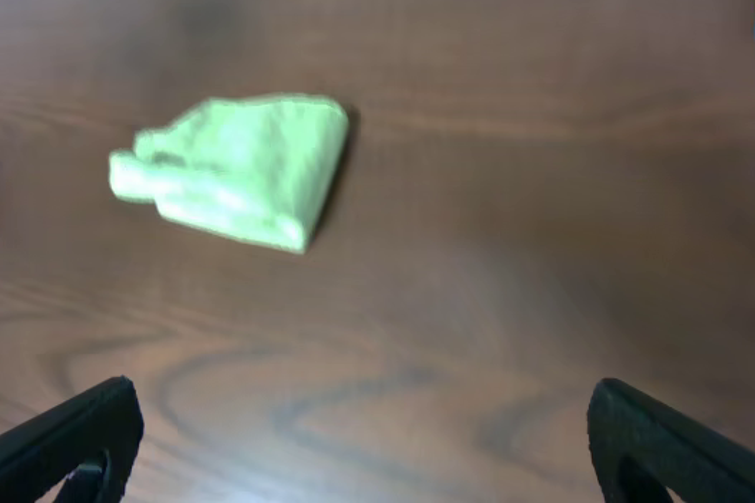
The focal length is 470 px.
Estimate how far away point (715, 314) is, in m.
0.275
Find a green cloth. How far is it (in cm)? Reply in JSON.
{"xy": [232, 171], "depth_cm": 34.3}
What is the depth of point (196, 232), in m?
0.383
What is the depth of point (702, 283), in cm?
28.3
